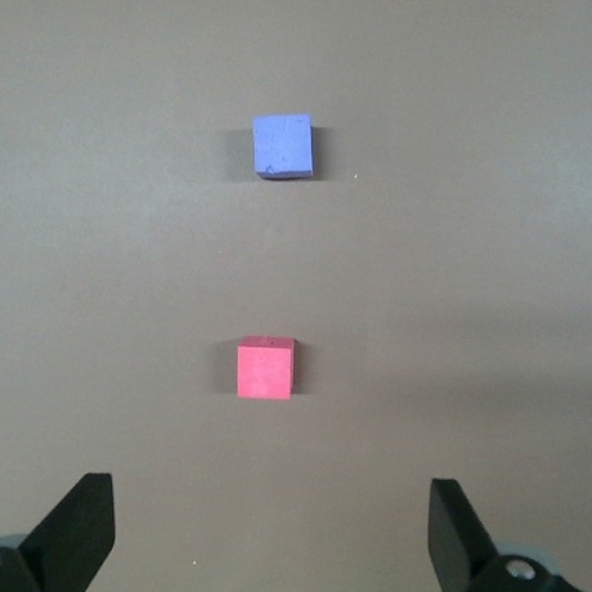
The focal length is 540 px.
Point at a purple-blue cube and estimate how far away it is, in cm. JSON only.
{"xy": [281, 137], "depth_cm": 57.1}
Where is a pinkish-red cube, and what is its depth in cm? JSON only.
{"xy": [263, 356], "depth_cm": 59.9}
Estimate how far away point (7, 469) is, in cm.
68.9
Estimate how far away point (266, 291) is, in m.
0.649
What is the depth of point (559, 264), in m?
0.634
